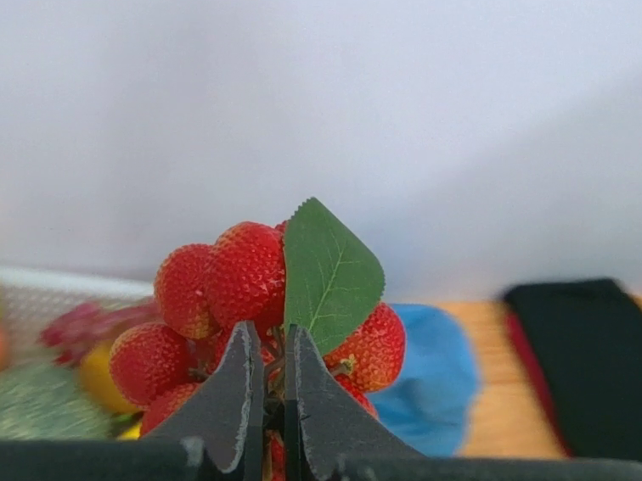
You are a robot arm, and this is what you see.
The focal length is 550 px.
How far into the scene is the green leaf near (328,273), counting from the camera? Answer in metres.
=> 0.157m
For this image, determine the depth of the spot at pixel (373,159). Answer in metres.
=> 0.501m
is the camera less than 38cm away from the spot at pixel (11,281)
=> no
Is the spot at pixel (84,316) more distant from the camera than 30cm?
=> yes
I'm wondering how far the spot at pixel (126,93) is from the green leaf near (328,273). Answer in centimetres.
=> 29.6cm
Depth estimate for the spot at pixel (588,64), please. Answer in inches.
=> 18.5in
